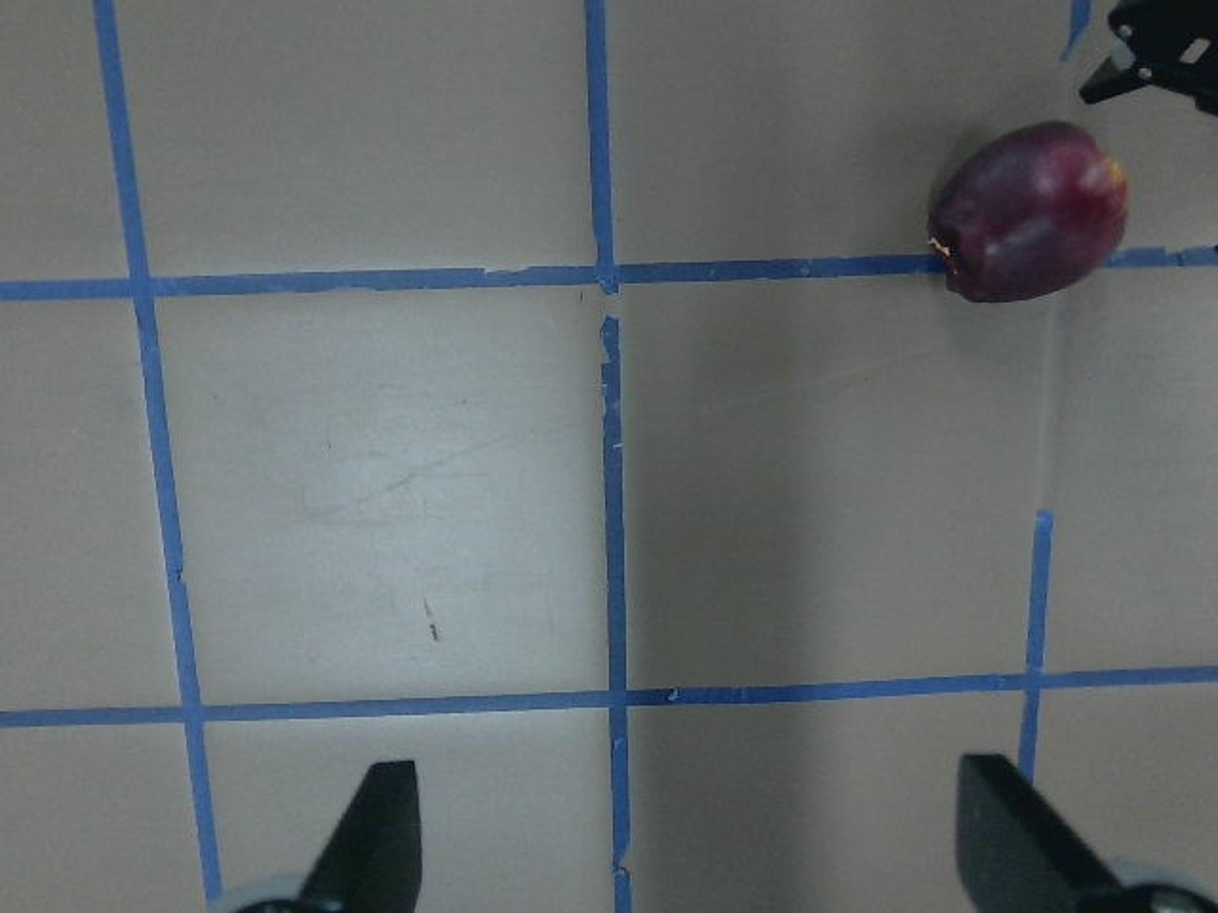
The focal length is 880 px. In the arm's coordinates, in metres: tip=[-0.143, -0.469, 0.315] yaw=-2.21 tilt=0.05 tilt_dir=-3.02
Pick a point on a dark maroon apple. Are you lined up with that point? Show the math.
Dark maroon apple: pixel (1030, 213)
Spot straight below the gripper: (619, 477)
Error right in the picture: about 0.188 m
Error up in the picture: about 0.127 m
Picture right, in the arm's axes = (cos(yaw), sin(yaw)) = (cos(-2.21), sin(-2.21)) = (-0.597, -0.803)
Picture up, in the arm's axes = (-sin(yaw), cos(yaw)) = (0.803, -0.597)
Move = error right * picture right + error up * picture up = 0.188 * (-0.597, -0.803) + 0.127 * (0.803, -0.597) = (-0.010, -0.227) m
New position = tip + move = (-0.143, -0.469) + (-0.010, -0.227) = (-0.153, -0.696) m
Distance to move = sqrt((-0.010)^2 + (-0.227)^2) = 0.227 m
Lined up (within 0.02 m)? 0.227 >= 0.02, so no
